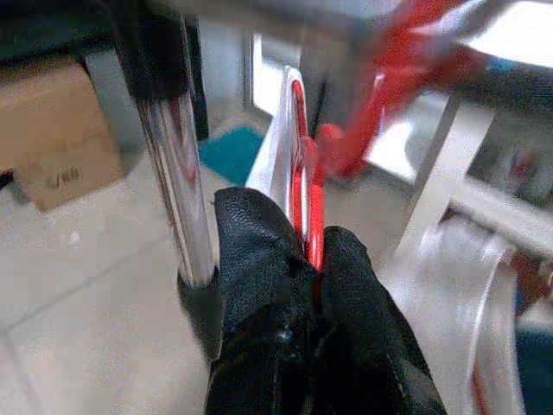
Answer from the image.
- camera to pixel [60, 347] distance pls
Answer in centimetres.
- 88.7 centimetres
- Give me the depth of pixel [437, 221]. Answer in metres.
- 0.775 metres
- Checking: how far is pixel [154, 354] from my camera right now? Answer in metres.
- 0.878 metres
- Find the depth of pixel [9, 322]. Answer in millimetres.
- 920 millimetres
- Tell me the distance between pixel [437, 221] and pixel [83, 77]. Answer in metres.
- 1.083 metres
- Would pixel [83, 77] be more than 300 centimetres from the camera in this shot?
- Nope
